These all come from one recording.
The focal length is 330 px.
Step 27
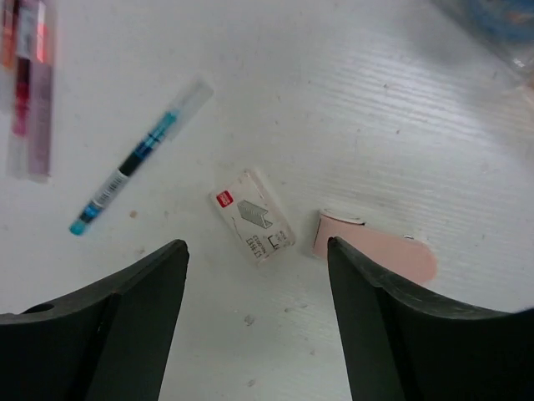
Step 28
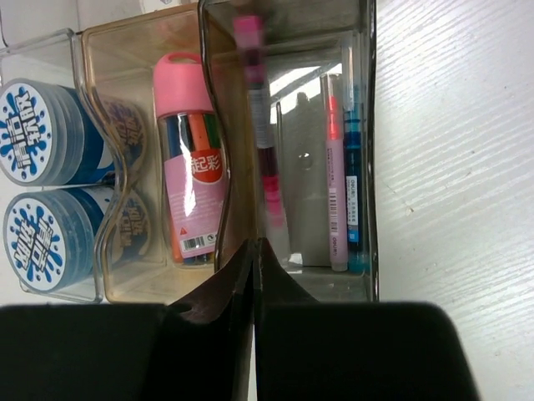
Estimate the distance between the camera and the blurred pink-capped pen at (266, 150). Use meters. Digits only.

0.198

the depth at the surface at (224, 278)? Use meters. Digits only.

0.096

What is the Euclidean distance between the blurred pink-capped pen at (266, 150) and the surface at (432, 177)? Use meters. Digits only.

0.099

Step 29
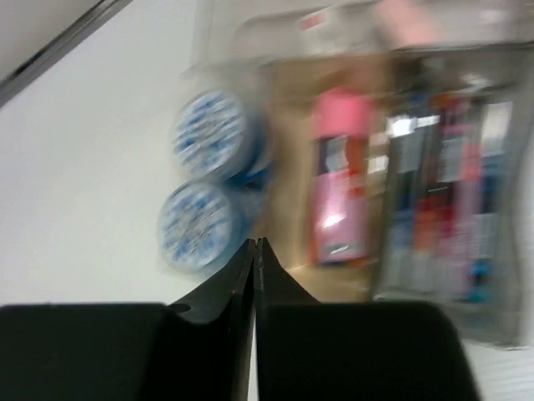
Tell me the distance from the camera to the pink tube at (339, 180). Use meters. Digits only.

0.224

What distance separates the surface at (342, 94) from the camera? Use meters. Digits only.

0.229

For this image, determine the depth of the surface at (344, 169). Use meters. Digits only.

0.224

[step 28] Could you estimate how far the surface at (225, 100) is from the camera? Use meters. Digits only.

0.178

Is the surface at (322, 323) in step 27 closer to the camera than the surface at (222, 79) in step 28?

no

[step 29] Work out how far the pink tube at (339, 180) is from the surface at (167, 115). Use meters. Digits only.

0.218

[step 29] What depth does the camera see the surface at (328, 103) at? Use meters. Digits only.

0.231

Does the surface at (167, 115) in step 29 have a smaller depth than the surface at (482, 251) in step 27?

no

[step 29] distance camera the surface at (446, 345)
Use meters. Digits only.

0.031

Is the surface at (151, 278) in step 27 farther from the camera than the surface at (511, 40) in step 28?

no

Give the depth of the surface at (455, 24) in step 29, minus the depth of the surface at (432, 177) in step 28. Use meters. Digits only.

0.046

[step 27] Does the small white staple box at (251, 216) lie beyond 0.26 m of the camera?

no

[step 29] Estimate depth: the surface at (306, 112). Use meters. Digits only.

0.277

